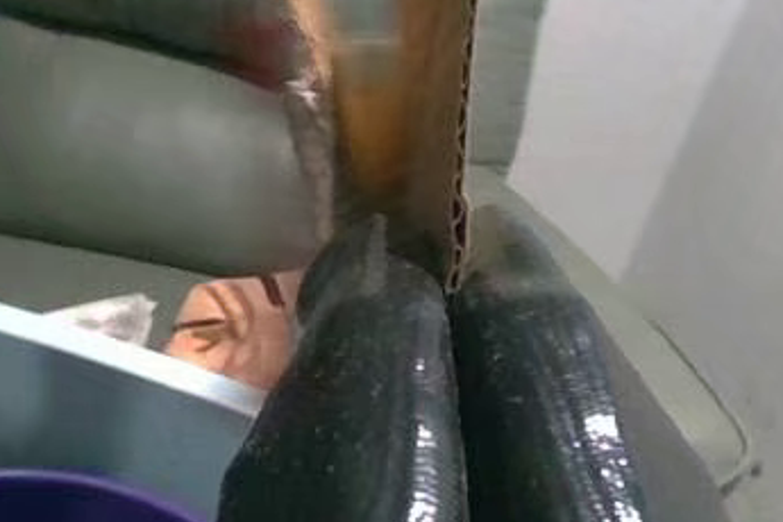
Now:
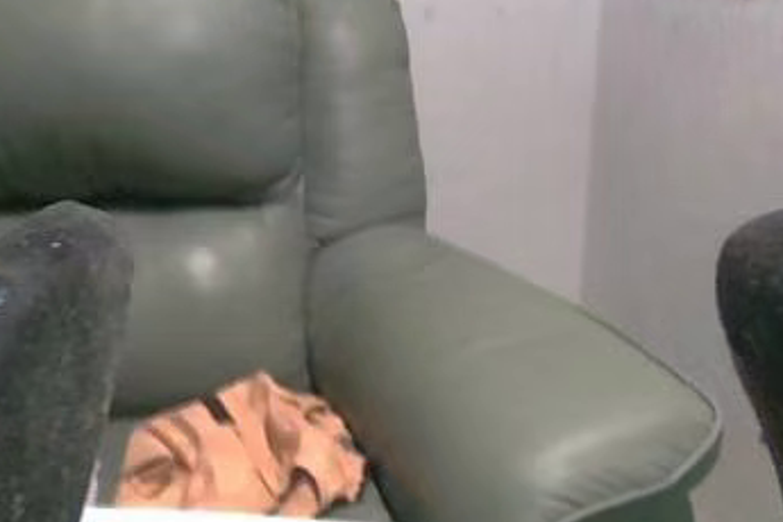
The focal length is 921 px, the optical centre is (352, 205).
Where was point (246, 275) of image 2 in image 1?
hidden
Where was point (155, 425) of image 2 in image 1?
[215, 287]
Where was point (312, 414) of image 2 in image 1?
hidden
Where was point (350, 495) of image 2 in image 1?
hidden
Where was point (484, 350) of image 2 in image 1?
hidden
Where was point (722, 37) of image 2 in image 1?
out of view
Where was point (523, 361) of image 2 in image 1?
hidden
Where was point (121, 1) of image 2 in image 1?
out of view
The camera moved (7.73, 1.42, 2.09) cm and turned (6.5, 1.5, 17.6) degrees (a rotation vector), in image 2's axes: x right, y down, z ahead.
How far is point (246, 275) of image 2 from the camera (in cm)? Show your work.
Match in image 1: hidden, so can't triangulate
Estimated depth ≈ 104.1 cm
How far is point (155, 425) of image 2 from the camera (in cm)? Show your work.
Match in image 1: (215, 287)
Lens distortion: small
Without the rotation = (215, 287) rotated by (-6.5, -1.5, -17.6) degrees = (236, 435)
Parallax in x = 236 − 155 = 81 px
Pixels from centre = 236 − 352 = -116 px
Depth = (focal length × move right − pixels from centre × move ahead) / parallax = (921 × 7.73 − (-116) × 2.09) / 81 = (7119.33 − (-242.44)) / 81 = 7361.77 / 81 = 90.9 cm
